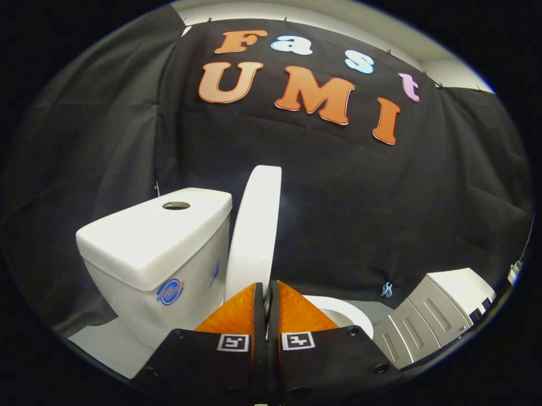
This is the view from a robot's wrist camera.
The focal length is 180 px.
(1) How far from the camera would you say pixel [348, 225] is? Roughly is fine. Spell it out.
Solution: One hundred four centimetres.
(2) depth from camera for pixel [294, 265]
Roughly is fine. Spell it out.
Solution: One hundred seventeen centimetres.
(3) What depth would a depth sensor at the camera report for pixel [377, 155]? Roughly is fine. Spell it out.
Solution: Ninety centimetres.
